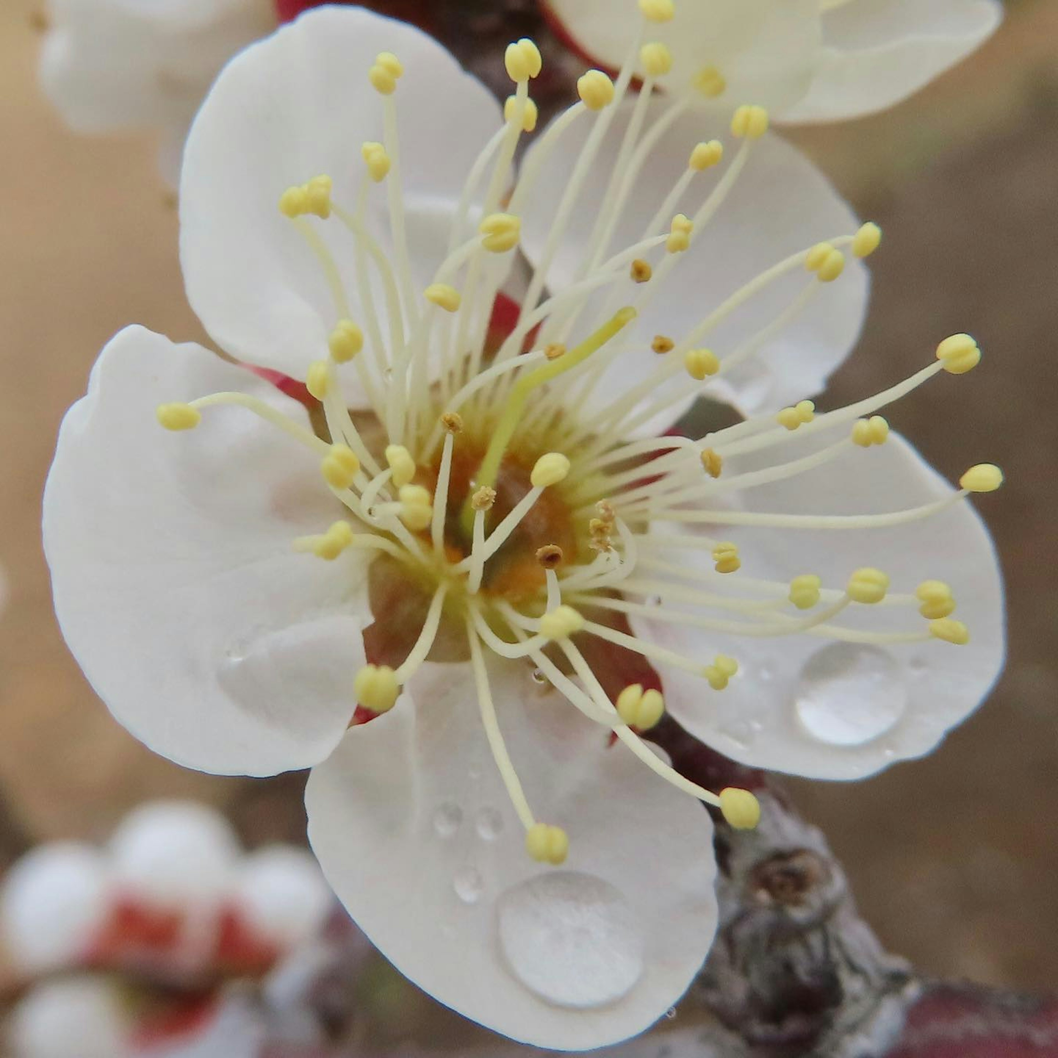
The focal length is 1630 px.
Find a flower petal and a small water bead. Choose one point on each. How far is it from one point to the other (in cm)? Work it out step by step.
Flower petal: pixel (199, 565), depth ≈ 4.1 cm
Small water bead: pixel (571, 939), depth ≈ 4.1 cm
Offset across the image ≈ 1.3 cm
Depth offset = 4.1 - 4.1 = 0.0 cm
Straight-line distance = sqrt(offset across the image^2 + depth offset^2) = sqrt(1.3^2 + 0.0^2) = 1.3 cm
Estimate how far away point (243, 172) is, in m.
0.043
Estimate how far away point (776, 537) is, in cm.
4.8
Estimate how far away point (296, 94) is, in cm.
4.4
